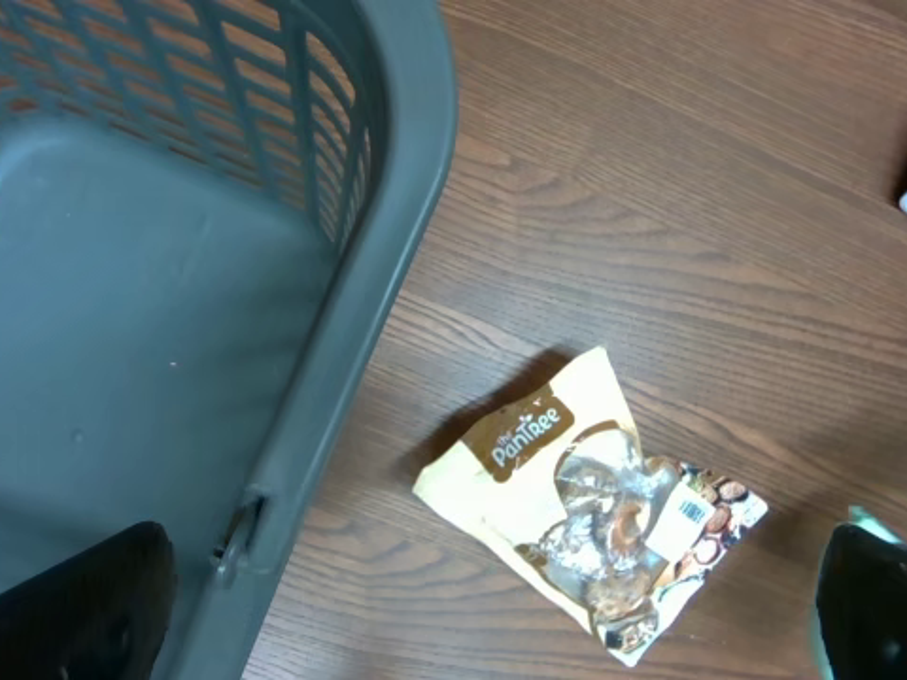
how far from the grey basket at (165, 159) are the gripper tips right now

38.7 cm.

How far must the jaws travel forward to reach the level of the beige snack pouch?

25.8 cm.

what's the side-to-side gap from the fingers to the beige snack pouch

8.4 cm right.

